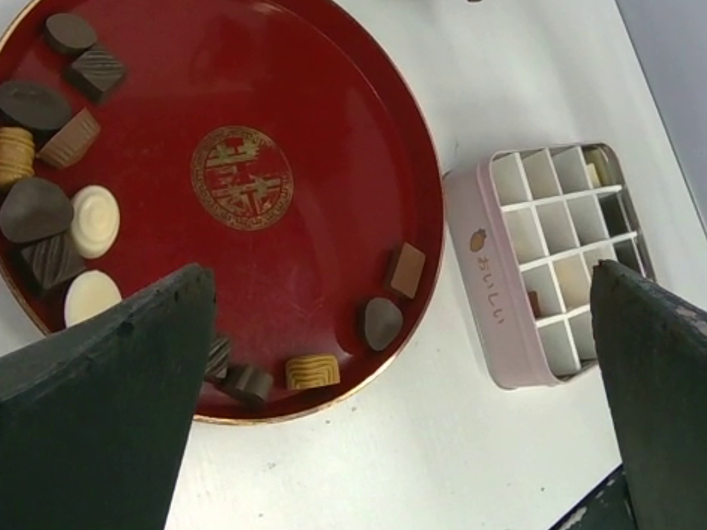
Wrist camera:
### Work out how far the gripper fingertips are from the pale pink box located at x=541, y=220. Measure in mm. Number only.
402

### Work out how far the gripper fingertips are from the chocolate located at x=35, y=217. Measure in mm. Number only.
249

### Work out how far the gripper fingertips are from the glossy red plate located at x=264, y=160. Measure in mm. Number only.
298

